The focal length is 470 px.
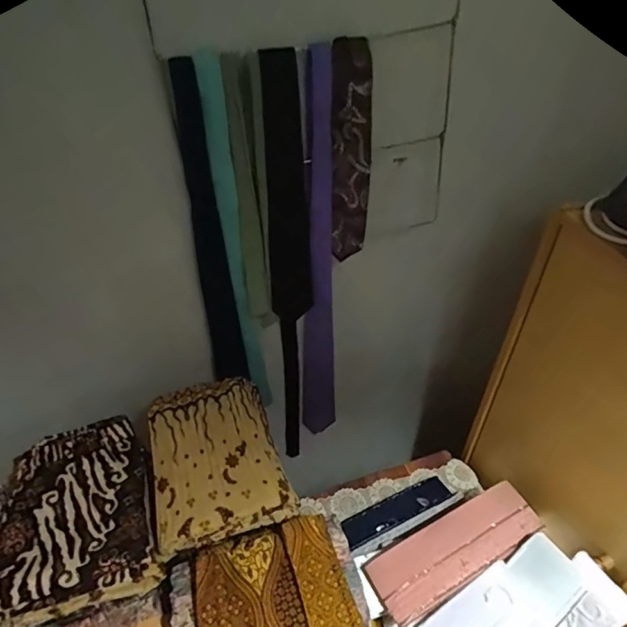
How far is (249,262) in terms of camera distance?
861 mm

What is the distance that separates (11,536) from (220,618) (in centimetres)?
30.4

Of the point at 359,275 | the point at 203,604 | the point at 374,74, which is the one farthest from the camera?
the point at 359,275

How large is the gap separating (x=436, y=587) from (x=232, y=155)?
0.72 meters

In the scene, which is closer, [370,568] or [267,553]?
[267,553]

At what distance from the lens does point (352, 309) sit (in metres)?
0.98

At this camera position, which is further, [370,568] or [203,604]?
[370,568]

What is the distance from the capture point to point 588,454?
2.446 ft

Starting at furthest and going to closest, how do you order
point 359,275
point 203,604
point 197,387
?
point 359,275 → point 197,387 → point 203,604

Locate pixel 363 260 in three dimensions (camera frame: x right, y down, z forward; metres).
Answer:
(0.096, -0.103, 0.910)

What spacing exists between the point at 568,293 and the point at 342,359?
1.663 ft

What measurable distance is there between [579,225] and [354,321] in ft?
1.56

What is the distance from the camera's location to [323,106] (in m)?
0.72

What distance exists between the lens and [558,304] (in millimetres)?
719

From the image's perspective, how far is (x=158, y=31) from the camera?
0.69 m

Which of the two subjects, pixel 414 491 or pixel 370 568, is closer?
pixel 370 568

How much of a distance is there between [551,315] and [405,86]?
419mm

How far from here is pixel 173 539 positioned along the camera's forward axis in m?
0.64

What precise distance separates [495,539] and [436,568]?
0.364 feet

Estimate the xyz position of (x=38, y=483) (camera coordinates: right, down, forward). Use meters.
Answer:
(-0.401, 0.248, 0.684)

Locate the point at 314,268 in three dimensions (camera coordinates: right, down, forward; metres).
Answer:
(0.002, -0.084, 0.881)

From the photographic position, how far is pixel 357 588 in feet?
2.17

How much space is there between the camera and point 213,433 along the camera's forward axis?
2.459 ft
